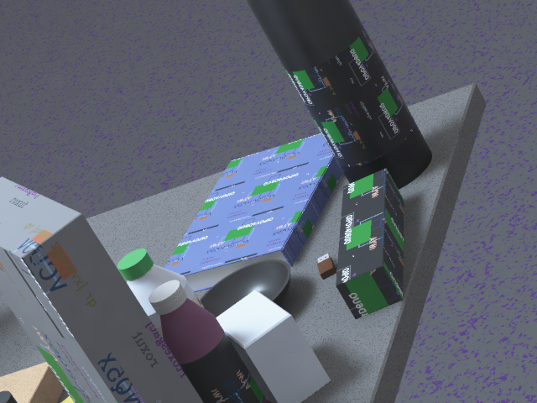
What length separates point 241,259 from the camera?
5.916 ft

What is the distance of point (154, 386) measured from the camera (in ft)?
4.58

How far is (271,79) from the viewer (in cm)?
460.3

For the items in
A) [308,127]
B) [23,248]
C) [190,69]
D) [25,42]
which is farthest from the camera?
[25,42]

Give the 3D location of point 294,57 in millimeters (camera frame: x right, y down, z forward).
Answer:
(25, -139, 1758)

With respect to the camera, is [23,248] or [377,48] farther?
[377,48]

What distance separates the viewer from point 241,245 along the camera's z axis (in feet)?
6.00

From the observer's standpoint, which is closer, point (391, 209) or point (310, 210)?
point (391, 209)

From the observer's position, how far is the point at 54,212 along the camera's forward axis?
137.6 centimetres

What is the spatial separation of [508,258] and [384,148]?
1.49 metres

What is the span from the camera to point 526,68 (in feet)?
12.75

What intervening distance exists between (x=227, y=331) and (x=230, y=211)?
0.37 meters

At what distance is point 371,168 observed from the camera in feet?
5.91

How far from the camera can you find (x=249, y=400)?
1.55 metres

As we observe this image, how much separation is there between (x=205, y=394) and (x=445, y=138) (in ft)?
1.49

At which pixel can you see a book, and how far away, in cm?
(258, 211), 187.9 cm

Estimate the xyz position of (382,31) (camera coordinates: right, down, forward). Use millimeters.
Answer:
(281, -419, 4498)

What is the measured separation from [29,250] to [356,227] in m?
0.44

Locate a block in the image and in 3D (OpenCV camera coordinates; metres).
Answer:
(273,349), at (0.005, 0.124, 1.532)
